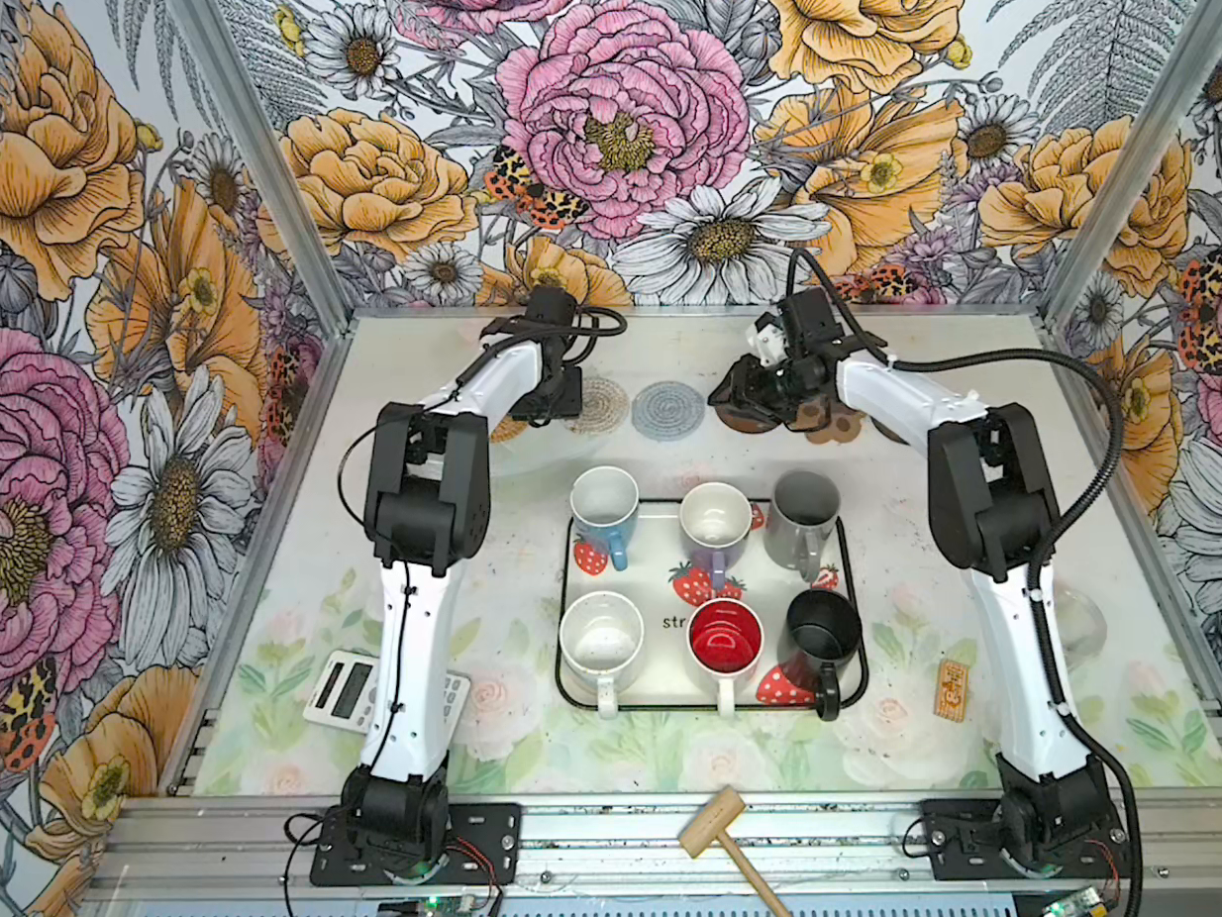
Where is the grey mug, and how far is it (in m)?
(805, 500), 0.908 m
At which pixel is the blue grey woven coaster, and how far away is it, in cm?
(662, 410), 110.9 cm
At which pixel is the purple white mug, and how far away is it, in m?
(717, 515), 0.931 m
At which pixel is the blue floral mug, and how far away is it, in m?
(603, 499), 0.942 m
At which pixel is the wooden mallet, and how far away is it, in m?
(727, 806), 0.759 m
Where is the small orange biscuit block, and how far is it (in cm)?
(951, 701), 83.1 cm
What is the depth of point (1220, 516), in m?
0.92
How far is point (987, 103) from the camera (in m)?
1.02
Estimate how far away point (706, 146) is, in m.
1.06
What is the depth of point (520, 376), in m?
0.78
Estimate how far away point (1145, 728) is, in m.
0.83
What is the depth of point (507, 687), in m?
0.85
